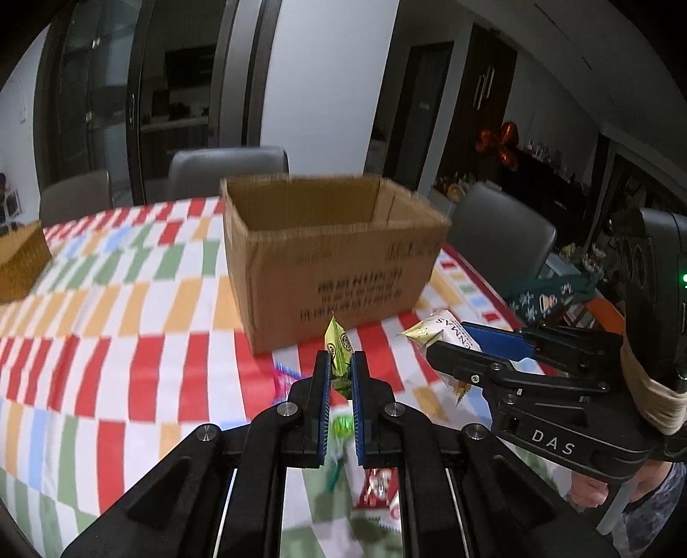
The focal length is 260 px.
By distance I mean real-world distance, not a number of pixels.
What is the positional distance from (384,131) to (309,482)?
3.81m

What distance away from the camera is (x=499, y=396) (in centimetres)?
9.6

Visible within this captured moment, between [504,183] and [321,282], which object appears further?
[504,183]

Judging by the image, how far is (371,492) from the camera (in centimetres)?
17.1

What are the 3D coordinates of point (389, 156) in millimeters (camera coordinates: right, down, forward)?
(676, -1878, 3251)

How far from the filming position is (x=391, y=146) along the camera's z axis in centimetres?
316.2

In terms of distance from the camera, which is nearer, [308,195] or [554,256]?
[308,195]

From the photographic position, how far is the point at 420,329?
157 mm

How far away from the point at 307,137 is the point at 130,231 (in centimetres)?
106.3

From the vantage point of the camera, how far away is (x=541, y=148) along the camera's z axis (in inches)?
85.19

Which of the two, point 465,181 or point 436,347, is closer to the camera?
point 436,347

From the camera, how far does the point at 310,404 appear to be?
0.09m

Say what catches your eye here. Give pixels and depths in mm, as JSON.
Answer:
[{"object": "small green packet", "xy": [337, 344], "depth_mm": 131}, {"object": "green lollipop", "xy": [342, 429], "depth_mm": 215}]

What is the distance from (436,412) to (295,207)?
30.5 cm

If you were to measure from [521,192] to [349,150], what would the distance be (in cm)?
234.7

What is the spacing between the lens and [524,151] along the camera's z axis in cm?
210.5

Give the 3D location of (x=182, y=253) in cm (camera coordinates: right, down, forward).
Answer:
(-27.4, -6.7, 39.5)

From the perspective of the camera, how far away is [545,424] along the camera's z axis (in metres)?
0.07
